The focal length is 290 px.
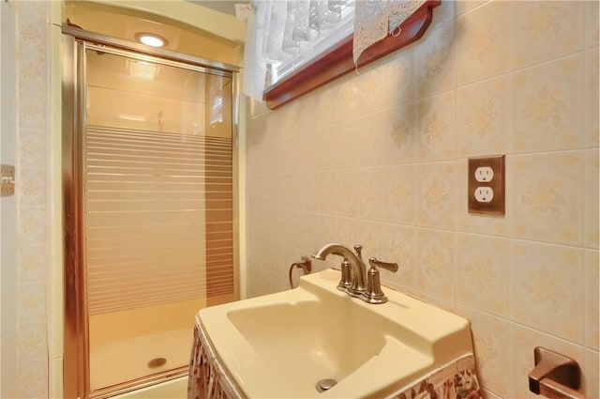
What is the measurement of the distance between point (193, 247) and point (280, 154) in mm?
875

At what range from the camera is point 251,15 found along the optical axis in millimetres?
1379

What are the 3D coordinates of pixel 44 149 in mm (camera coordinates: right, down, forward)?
(-1166, -227, 1309)

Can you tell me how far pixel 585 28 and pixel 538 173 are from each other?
0.23 meters

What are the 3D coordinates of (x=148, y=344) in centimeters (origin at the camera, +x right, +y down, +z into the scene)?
(-93, 89, 176)

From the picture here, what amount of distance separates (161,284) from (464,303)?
1.59 m

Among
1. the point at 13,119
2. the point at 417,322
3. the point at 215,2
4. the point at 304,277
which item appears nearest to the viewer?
the point at 417,322

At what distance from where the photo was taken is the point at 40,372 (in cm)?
130

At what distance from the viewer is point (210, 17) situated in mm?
1629

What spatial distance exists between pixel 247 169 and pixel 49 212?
973 mm

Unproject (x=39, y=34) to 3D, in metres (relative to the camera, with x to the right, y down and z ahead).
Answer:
(-1.19, -0.75, 1.31)

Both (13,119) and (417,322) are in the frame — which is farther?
(13,119)

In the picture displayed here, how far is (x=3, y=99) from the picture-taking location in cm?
113

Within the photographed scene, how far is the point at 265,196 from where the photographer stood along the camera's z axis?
1.53 m

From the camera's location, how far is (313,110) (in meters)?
1.11

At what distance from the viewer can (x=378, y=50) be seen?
81cm

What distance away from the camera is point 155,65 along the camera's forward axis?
5.45 ft

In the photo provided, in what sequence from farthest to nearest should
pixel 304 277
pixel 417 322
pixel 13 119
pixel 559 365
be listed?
1. pixel 13 119
2. pixel 304 277
3. pixel 417 322
4. pixel 559 365

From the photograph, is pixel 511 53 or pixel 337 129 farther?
pixel 337 129

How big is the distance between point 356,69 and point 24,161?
146cm

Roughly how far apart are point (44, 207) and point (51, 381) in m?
0.80

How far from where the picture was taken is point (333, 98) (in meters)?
1.01
